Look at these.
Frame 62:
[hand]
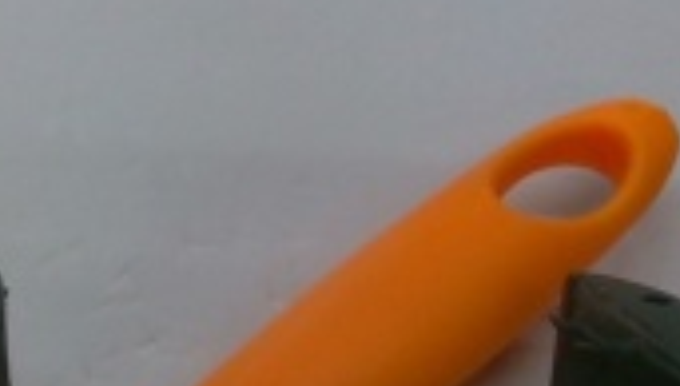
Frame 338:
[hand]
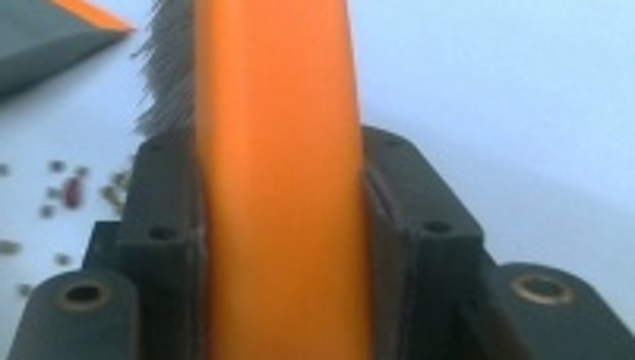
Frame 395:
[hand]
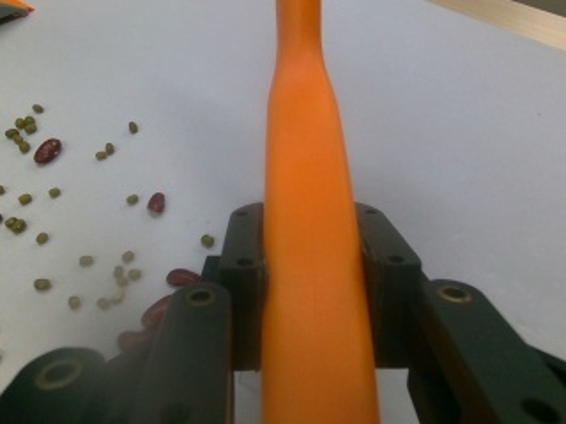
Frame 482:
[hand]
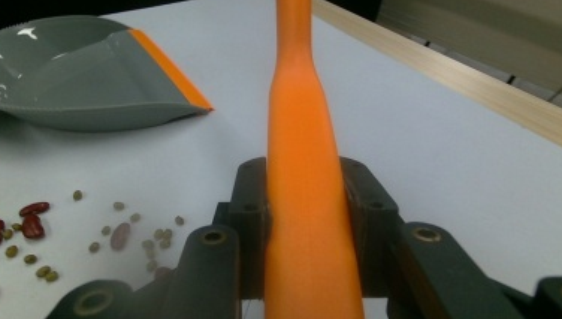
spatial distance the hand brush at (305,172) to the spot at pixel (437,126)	0.203 meters.
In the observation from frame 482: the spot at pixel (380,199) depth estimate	0.078 meters.
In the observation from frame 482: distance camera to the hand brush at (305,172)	0.086 meters.
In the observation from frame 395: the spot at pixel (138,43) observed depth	0.240 meters.
